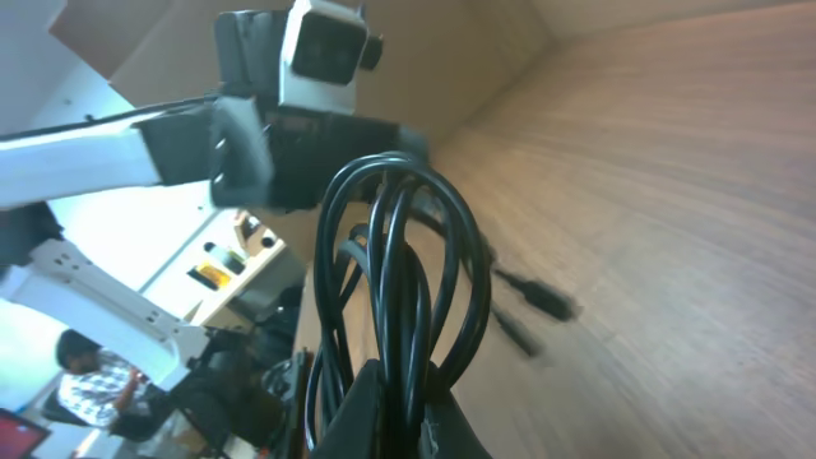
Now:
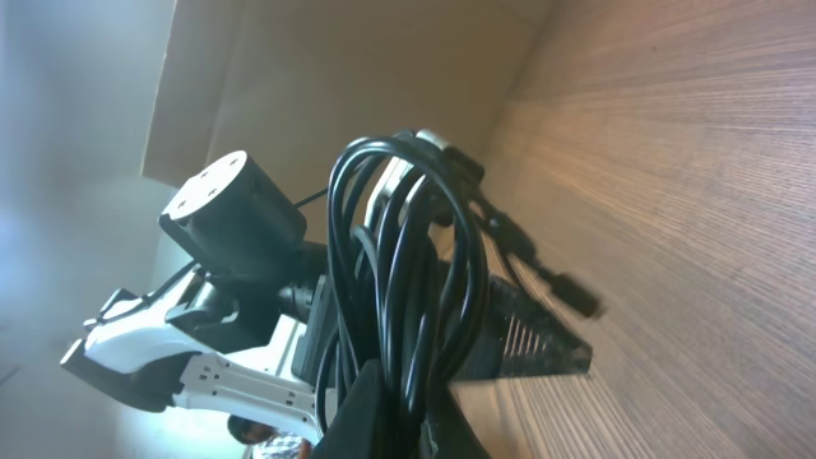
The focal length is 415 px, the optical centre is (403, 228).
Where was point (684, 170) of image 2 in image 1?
[596, 239]
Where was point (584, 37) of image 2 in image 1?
[550, 98]
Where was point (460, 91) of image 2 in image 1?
[425, 98]
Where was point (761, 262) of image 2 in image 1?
[632, 334]
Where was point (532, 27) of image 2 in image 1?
[508, 71]
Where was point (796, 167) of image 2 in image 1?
[682, 266]
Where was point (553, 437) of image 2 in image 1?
hidden
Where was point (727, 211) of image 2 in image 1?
[619, 284]
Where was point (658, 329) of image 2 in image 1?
[529, 367]
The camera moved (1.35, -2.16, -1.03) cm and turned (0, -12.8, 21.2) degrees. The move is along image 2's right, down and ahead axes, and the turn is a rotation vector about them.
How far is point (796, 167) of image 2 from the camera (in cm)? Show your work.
Same point in image 1: (682, 266)
Lens distortion: small
With the camera's turn undone = (682, 266) rotated by (0, 12.8, -21.2) degrees = (835, 129)
Disparity in x = 835 - 796 = 39 px
Pixels from centre = 835 - 403 = 432 px
Depth = (focal length * move right - pixels from centre * move ahead) / disparity = (415 * 1.35 - 432 * (-1.03)) / 39 = (560.25 - (-444.96)) / 39 = 1005.21 / 39 = 25.8 cm
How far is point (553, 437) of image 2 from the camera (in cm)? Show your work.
Same point in image 1: hidden, so can't triangulate
Depth by eye: about 38.4 cm
